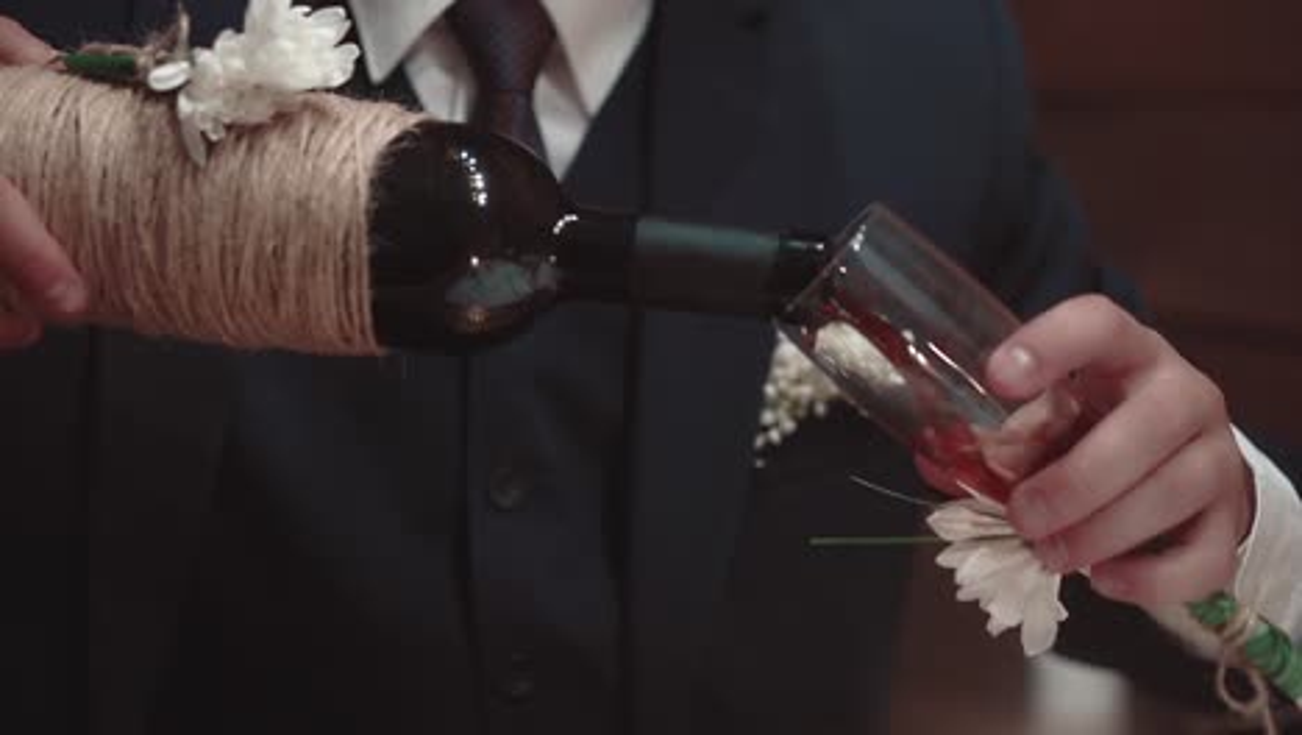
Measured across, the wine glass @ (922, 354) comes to 2.3 in.
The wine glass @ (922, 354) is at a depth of 28.9 in.
